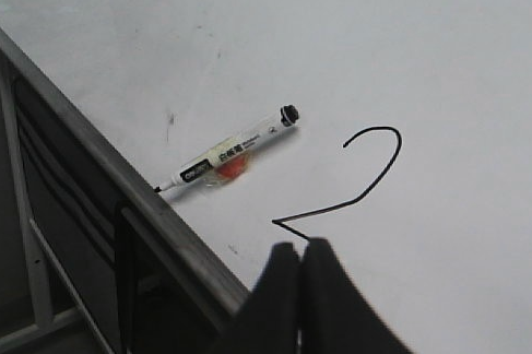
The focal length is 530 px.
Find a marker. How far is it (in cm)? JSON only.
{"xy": [283, 119], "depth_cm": 40.0}
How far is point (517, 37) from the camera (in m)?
0.353
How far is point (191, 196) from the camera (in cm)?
43.9
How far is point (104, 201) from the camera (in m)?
0.595
